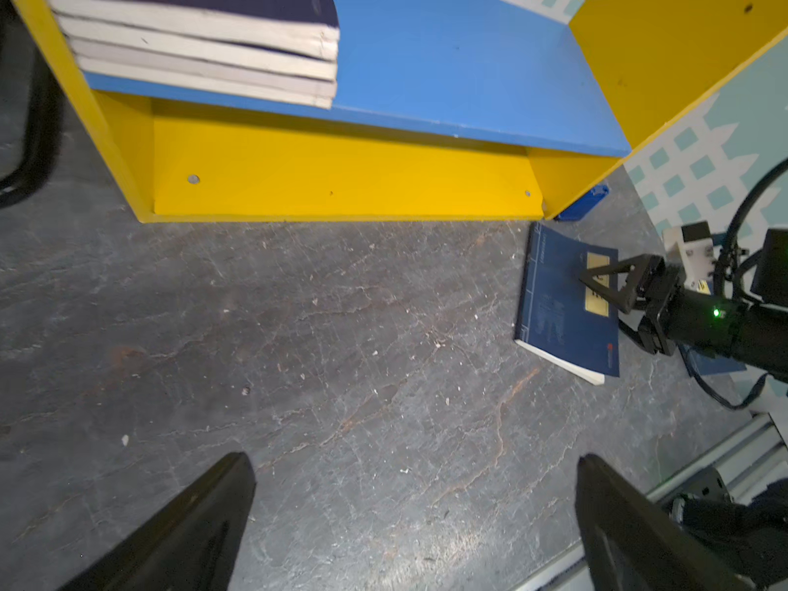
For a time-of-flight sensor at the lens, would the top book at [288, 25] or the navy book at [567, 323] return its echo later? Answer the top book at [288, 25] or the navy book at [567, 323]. the navy book
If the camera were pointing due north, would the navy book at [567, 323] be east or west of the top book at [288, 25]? east
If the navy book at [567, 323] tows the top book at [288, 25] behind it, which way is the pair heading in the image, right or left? right
